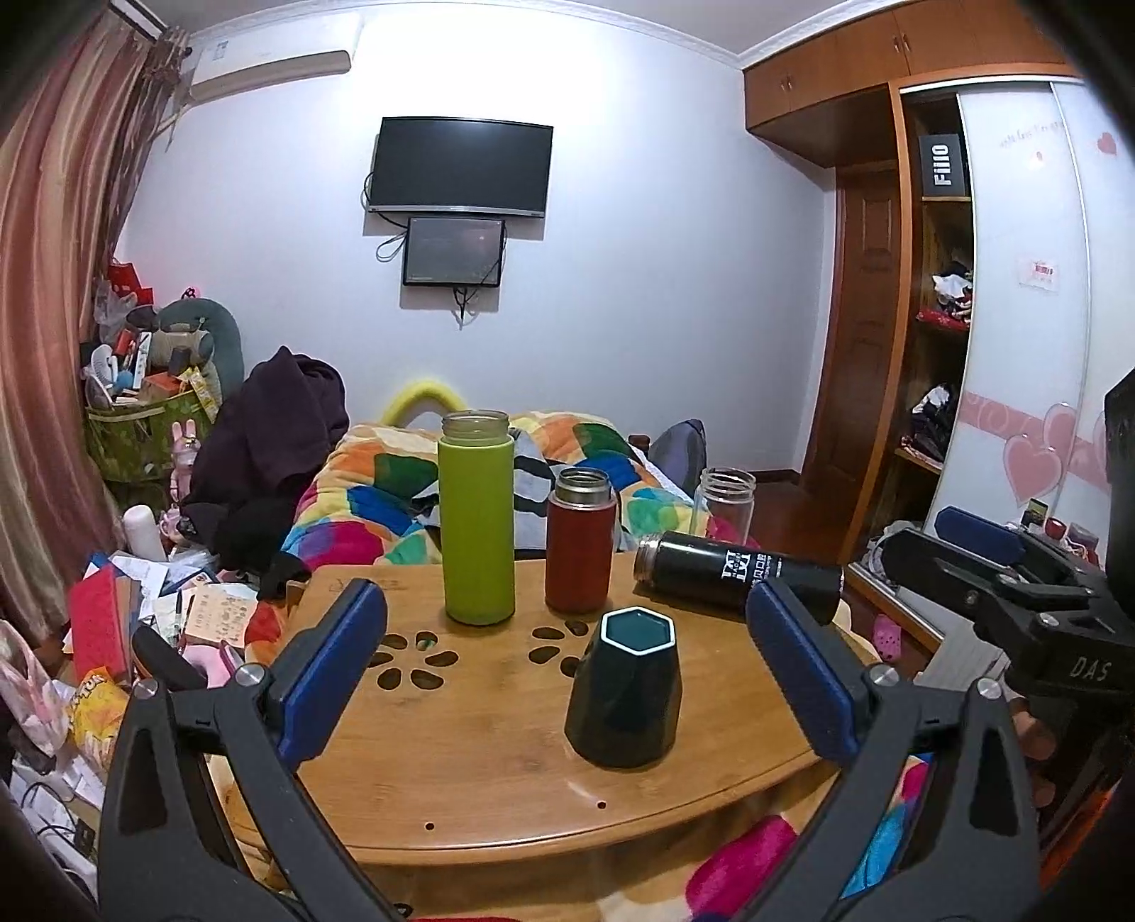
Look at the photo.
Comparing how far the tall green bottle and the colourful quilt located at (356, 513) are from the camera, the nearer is the tall green bottle.
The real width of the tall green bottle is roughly six centimetres.
